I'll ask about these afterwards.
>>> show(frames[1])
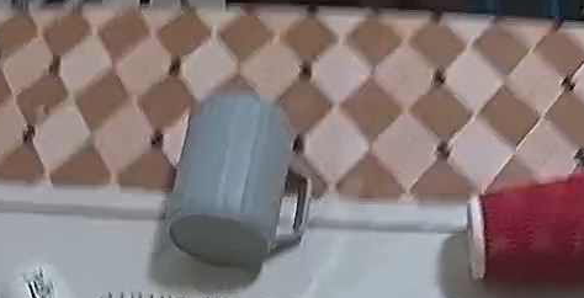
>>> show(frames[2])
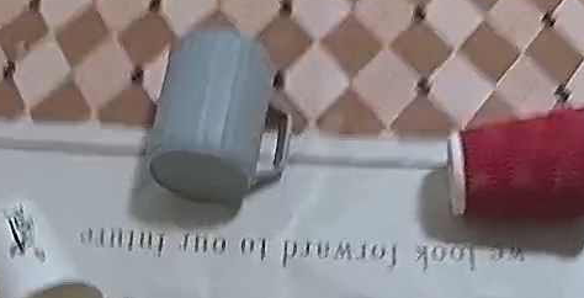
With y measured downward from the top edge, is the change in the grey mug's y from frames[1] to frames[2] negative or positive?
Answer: negative
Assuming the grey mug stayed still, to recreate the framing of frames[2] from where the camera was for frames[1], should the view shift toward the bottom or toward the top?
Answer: toward the bottom
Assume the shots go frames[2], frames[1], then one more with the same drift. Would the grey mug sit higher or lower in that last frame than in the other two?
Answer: lower
